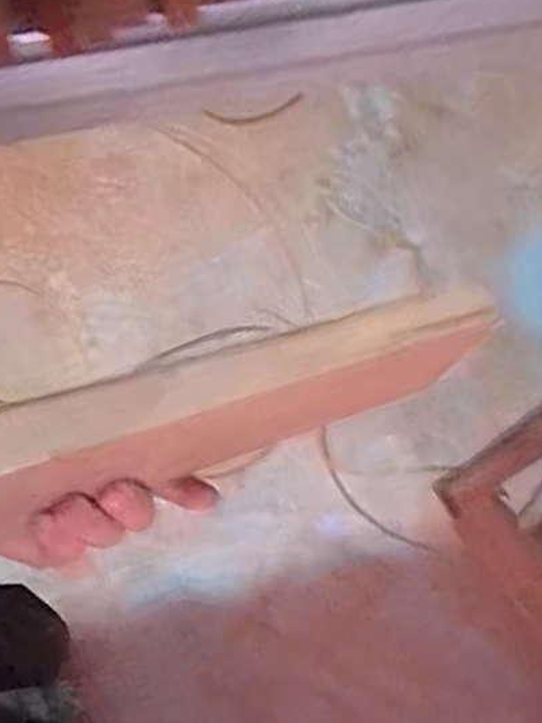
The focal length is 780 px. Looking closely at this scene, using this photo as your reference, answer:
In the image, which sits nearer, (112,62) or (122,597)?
(112,62)

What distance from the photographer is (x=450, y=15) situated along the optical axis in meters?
0.80

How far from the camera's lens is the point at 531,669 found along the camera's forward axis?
4.412ft

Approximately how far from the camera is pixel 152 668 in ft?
4.20

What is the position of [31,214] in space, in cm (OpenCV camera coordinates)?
(-47.2, -28.4, 157.7)

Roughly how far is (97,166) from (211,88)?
88.8 cm

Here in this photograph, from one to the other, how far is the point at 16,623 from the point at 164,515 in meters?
0.60

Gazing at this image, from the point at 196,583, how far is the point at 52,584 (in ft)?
0.83

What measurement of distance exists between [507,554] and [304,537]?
0.39 metres

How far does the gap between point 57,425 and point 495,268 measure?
1516mm

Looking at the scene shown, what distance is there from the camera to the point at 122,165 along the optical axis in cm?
163.9

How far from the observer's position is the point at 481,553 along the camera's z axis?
1.44 meters

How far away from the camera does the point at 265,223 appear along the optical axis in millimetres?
1646

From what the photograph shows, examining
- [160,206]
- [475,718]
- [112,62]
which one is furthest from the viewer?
[160,206]

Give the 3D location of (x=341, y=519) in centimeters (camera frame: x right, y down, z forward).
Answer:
(12.6, 28.7, 139.2)

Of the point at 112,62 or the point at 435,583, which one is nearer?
the point at 112,62

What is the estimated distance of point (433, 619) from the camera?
1.36 meters

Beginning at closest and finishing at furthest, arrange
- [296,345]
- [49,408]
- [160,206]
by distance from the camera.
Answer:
[49,408], [296,345], [160,206]

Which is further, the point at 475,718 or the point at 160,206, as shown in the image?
the point at 160,206

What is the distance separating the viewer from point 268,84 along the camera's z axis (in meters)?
0.82

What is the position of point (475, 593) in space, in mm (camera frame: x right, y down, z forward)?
(372, 426, 1402)

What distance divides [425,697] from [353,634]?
0.515 feet

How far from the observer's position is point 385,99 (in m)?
1.71
